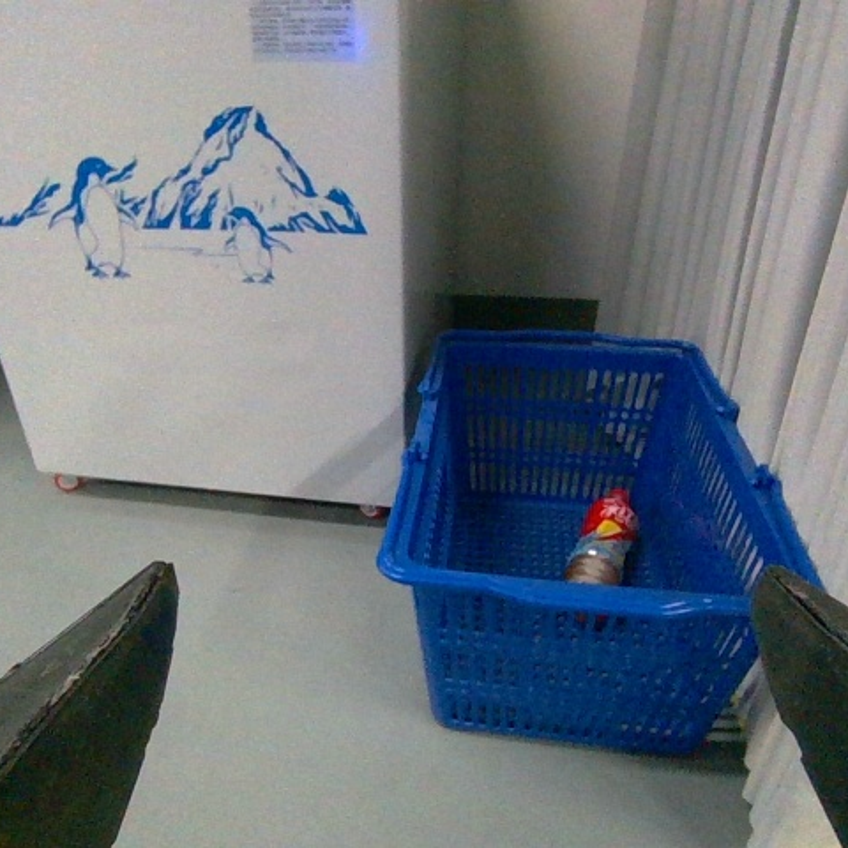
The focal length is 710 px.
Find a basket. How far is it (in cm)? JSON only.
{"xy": [490, 670], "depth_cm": 62.1}
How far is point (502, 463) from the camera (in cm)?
92.8
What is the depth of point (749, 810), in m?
0.61
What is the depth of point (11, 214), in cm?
74.9
